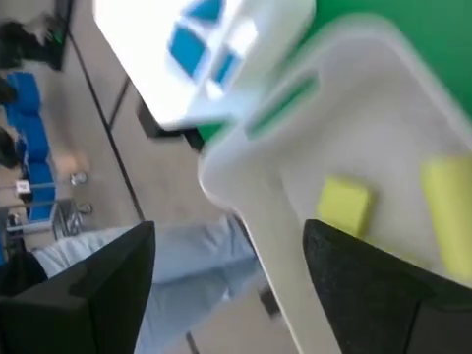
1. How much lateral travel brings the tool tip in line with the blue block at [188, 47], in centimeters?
2.0 left
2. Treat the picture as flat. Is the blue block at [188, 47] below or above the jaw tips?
above
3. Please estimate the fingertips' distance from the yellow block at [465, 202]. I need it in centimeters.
12.5
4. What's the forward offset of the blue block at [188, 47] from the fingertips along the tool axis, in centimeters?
24.9
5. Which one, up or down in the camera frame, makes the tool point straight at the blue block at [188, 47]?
up
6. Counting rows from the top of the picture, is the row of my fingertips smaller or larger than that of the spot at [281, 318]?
smaller
